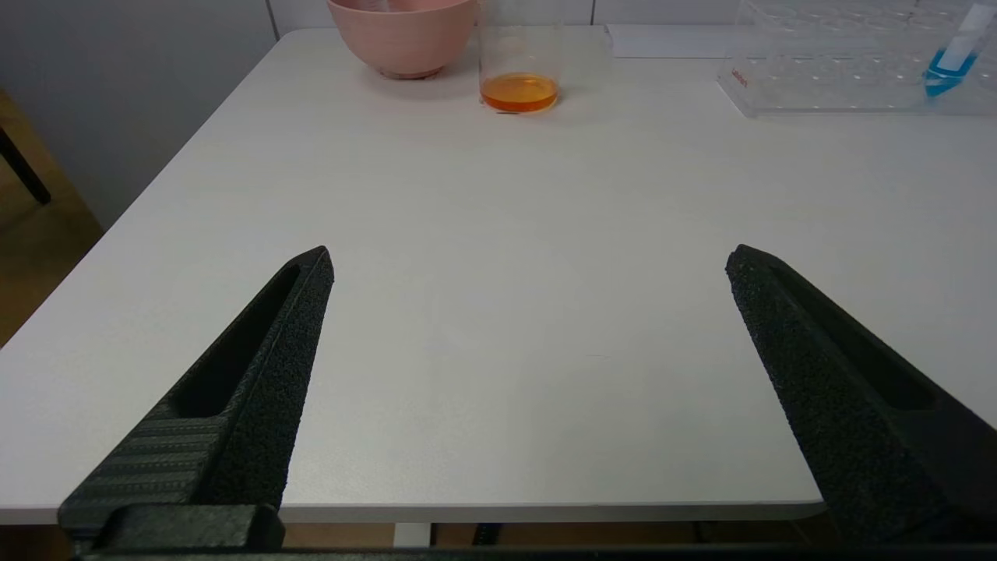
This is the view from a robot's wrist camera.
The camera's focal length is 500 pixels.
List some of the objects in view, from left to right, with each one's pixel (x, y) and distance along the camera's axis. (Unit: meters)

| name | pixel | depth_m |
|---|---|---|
| pink bowl | [416, 40] | 0.459 |
| glass with orange liquid | [520, 44] | 0.425 |
| tube with blue liquid | [952, 62] | 0.416 |

